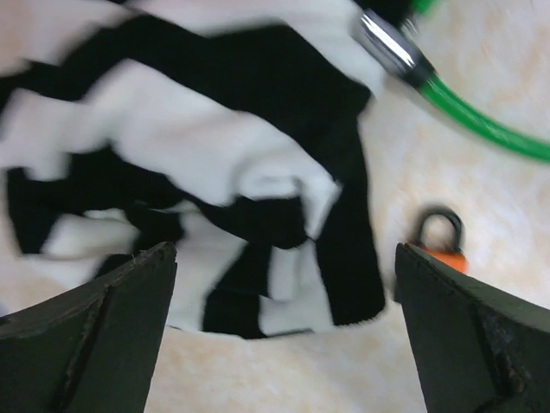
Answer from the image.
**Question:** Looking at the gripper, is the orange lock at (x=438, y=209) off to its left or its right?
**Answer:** For the orange lock at (x=438, y=209), it's right.

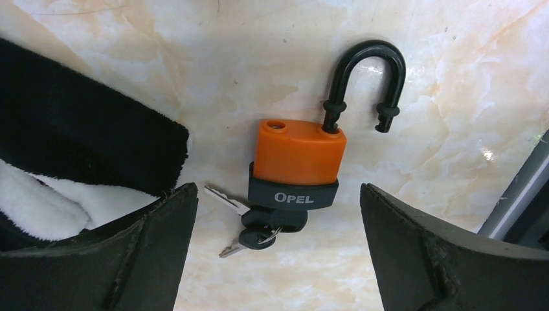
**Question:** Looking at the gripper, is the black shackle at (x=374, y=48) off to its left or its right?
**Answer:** For the black shackle at (x=374, y=48), it's right.

